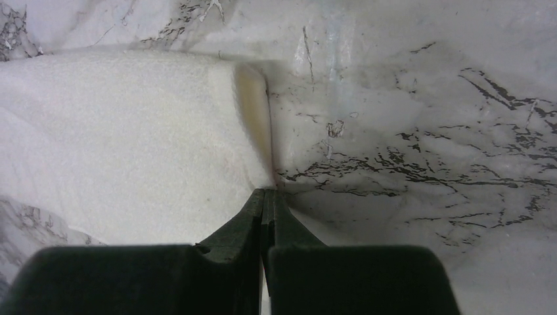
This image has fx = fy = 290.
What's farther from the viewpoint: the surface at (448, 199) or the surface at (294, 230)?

surface at (448, 199)

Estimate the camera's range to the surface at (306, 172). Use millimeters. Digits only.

140

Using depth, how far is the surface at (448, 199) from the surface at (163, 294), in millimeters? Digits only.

114

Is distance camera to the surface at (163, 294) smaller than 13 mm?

no

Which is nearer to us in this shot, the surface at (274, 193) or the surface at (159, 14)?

surface at (274, 193)

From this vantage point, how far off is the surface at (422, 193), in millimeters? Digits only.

116

